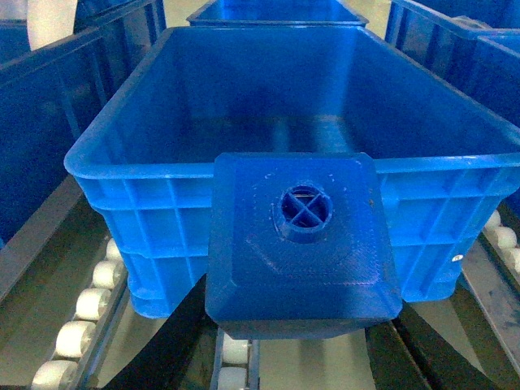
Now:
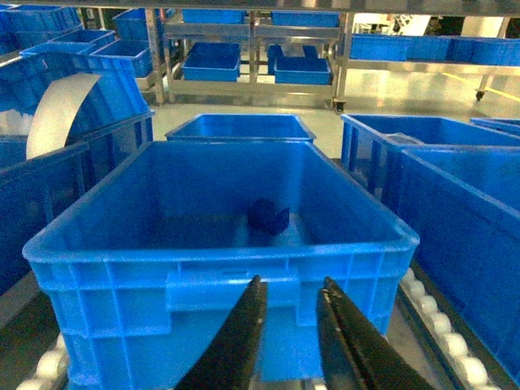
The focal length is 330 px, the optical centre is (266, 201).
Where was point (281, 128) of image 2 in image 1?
[315, 12]
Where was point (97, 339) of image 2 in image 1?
[159, 259]
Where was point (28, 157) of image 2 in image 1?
[33, 47]
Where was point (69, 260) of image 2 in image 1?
[123, 176]
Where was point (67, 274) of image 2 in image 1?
[120, 191]
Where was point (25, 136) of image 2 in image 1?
[23, 20]
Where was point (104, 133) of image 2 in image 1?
[114, 17]
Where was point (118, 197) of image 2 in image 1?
[150, 96]
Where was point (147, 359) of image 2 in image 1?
hidden
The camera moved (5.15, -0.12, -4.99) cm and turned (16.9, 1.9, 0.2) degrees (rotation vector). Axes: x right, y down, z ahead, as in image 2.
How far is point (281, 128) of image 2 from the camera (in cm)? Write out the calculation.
Same point in image 1: (315, 12)
Lens distortion: small
Without the rotation = (315, 12) rotated by (-16.9, -1.9, -0.2) degrees = (299, 126)
Disparity in x = 299 - 281 = 18 px
Pixels from centre = 299 - 266 = 33 px
Depth = (focal length * move right - pixels from centre * move ahead) / disparity = (330 * 5.15 - 33 * (-4.99)) / 18 = (1699.5 - (-164.67)) / 18 = 1864.17 / 18 = 103.6 cm
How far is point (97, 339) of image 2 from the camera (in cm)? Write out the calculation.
Same point in image 1: (159, 259)
Lens distortion: small
Without the rotation = (159, 259) rotated by (-16.9, -1.9, -0.2) degrees = (135, 370)
Disparity in x = 135 - 97 = 38 px
Pixels from centre = 135 - 266 = -131 px
Depth = (focal length * move right - pixels from centre * move ahead) / disparity = (330 * 5.15 - (-131) * (-4.99)) / 38 = (1699.5 - 653.69) / 38 = 1045.81 / 38 = 27.5 cm
